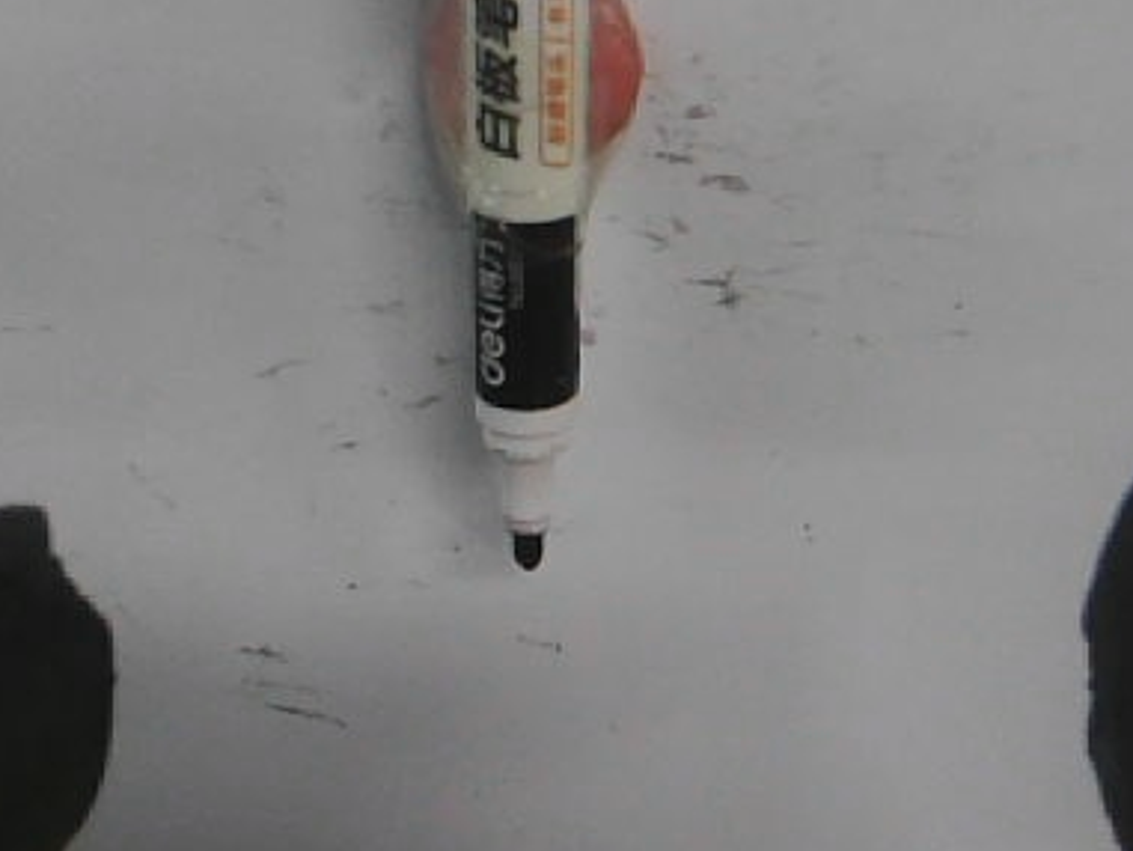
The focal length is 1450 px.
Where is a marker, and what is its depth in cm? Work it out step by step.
Location: (533, 60)
Edges: (429, 105), (631, 105)
Span in pixels = 631 - 429 = 202 px
Actual span ≈ 2.7 cm
Distance from the camera = focal length * actual span / span in pixels = 1450 * 2.7 / 202 = 19.4 cm
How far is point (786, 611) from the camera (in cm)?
23.6
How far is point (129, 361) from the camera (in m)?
0.226
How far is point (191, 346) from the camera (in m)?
0.225
